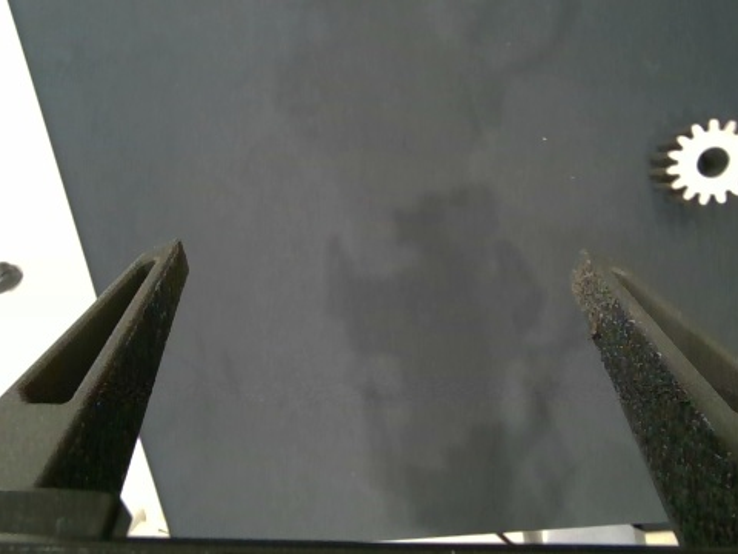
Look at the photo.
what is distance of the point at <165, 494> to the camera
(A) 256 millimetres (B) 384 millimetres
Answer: B
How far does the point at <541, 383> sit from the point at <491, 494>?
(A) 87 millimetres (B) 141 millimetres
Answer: A
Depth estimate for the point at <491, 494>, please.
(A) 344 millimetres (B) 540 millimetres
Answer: A
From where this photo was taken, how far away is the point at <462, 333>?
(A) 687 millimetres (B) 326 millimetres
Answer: B
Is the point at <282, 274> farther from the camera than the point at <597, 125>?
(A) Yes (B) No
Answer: A
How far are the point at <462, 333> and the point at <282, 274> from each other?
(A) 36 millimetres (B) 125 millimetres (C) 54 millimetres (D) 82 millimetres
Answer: B
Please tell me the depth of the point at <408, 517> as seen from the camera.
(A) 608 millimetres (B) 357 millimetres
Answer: B
